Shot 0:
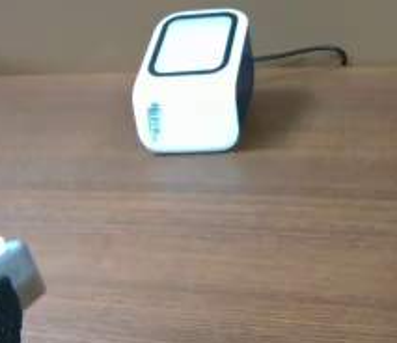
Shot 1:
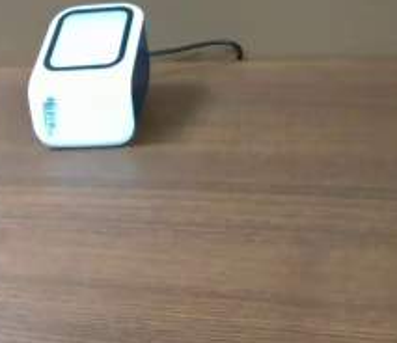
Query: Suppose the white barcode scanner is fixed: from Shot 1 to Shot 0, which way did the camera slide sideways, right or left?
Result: Left.
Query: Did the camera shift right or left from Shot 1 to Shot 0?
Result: Left.
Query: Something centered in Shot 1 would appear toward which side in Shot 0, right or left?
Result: Right.
